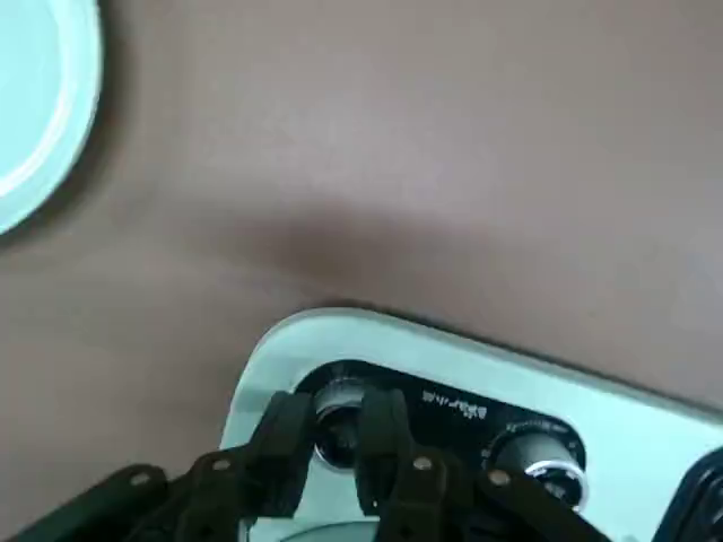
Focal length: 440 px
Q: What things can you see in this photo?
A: A black gripper, a pale appliance with knobs on a black panel, part of a pale blue-green round dish, and a brownish surface.
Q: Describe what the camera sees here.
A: A black two-fingered gripper reaches in from the bottom edge, with its fingers on either side of a round knob on a black panel. The panel is set into a pale appliance with rounded corners, and a second silver and black knob sits to the right. Part of a pale blue-green round dish shows in the top left corner, on a plain brownish surface.
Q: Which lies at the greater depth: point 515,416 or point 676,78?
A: Point 676,78.
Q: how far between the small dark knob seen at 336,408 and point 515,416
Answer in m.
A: 0.080 m.
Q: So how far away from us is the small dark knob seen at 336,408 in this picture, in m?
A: 0.169 m.
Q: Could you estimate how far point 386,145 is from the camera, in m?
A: 0.221 m.
